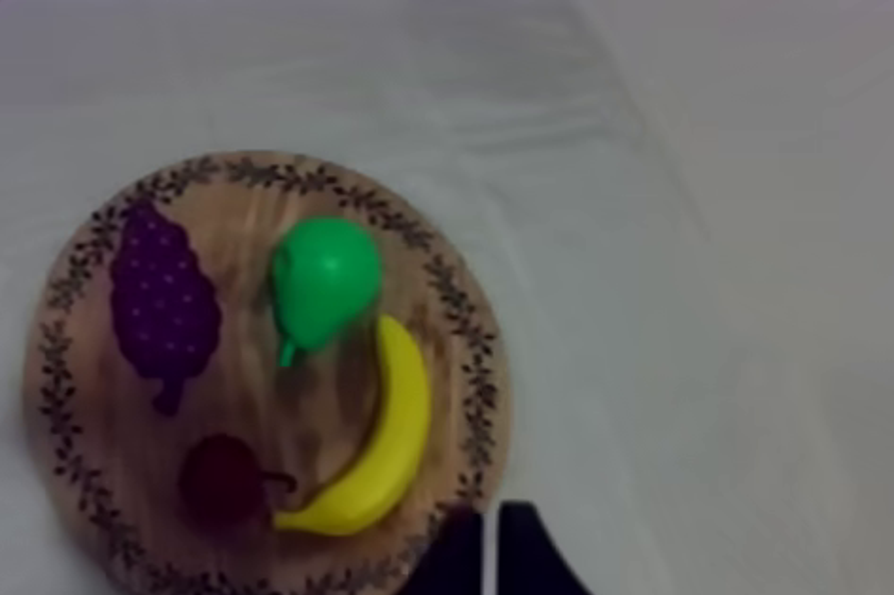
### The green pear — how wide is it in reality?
2.5 inches

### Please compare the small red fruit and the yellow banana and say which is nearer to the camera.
the small red fruit

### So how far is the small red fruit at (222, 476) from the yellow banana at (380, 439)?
3.7 inches

